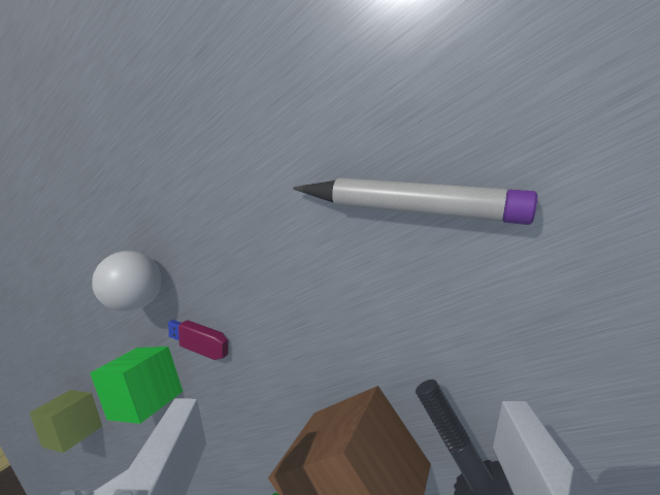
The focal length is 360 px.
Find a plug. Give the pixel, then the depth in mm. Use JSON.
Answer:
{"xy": [199, 338], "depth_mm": 239}

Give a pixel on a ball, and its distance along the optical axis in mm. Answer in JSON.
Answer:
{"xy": [126, 281], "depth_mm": 221}

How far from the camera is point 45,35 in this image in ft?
0.806

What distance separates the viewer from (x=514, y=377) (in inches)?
6.64

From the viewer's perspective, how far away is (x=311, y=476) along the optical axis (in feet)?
0.546

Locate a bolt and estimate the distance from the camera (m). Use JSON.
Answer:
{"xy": [462, 447], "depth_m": 0.167}

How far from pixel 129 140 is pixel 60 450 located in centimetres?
27.1

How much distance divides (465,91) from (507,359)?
0.398ft

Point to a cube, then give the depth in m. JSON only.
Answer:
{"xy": [354, 453], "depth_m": 0.160}

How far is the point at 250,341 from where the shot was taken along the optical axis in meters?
0.233

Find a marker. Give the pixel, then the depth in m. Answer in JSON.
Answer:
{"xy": [429, 199], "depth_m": 0.152}

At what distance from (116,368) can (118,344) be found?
0.179ft

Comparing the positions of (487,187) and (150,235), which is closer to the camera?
(487,187)

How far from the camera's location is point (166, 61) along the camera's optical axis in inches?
8.23

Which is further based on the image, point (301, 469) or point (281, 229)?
point (281, 229)

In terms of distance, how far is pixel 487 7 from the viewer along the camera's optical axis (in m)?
0.140

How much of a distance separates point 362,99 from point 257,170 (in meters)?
0.070

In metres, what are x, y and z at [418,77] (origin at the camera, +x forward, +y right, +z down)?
(0.156, 0.038, -0.073)

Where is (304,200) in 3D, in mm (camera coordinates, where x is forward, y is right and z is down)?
(193, -14, -25)

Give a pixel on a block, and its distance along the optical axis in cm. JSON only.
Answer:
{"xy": [66, 420], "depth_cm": 31.0}

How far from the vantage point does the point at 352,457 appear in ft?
0.518

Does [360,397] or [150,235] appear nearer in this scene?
[360,397]

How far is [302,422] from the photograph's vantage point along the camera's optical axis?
0.756ft
